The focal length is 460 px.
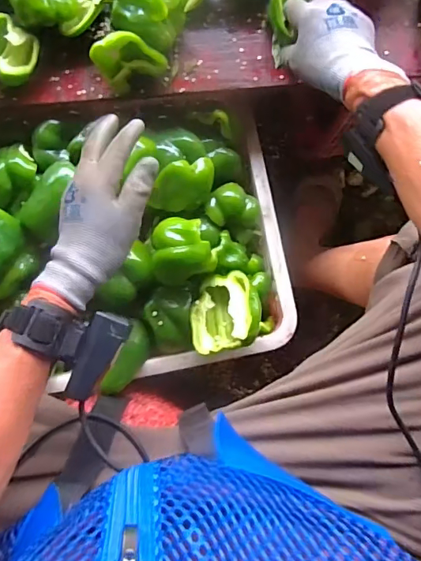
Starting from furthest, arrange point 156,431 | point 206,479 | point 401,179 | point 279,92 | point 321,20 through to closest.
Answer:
point 279,92 > point 156,431 > point 321,20 > point 401,179 > point 206,479

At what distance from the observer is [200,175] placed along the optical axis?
518mm

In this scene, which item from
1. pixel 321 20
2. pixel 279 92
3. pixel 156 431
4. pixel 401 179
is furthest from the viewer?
pixel 279 92

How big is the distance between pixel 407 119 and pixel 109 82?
12.55 inches

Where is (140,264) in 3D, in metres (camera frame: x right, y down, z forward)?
(-0.082, -0.022, 0.529)

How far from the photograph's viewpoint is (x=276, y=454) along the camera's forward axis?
0.438m

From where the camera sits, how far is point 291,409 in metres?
0.441

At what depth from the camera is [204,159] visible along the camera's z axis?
20.79 inches

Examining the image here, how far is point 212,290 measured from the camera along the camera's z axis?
0.539 metres

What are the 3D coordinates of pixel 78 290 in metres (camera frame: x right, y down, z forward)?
(-0.108, 0.005, 0.376)

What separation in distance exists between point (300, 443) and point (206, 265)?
188mm

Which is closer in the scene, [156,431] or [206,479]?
[206,479]

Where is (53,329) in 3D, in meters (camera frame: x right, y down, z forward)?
(-0.124, 0.035, 0.366)

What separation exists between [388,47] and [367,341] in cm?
34.1

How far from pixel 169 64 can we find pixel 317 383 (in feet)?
1.234

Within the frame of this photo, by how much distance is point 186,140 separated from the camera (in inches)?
21.02

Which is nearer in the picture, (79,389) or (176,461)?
(176,461)

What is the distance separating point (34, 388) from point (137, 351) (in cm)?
18.8

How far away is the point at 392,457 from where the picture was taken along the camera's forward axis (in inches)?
16.68

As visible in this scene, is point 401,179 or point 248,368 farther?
point 248,368

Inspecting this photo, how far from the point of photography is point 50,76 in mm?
502

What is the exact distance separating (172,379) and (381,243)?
0.415 meters

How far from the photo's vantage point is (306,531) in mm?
312
